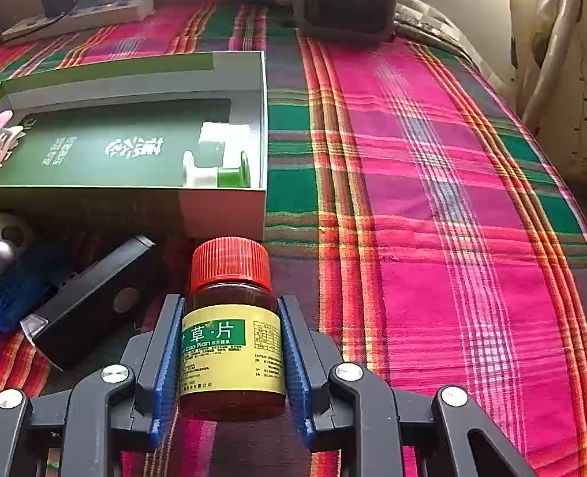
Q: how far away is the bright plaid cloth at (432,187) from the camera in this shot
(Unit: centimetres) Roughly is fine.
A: 21 centimetres
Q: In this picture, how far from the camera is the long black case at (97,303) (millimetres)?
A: 121 millimetres
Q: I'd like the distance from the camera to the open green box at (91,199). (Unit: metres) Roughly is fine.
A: 0.14 metres
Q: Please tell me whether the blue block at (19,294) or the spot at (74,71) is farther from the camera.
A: the spot at (74,71)
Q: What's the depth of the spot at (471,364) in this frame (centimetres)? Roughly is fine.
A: 14 centimetres
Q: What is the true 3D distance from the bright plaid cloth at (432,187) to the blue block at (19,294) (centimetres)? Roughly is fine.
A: 23 centimetres
